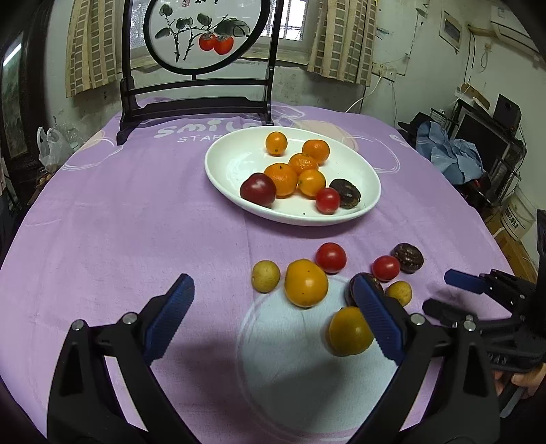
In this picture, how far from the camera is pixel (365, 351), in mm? about 143 mm
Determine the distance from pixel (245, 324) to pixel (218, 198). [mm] about 157 mm
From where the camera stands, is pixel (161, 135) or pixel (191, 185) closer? pixel (191, 185)
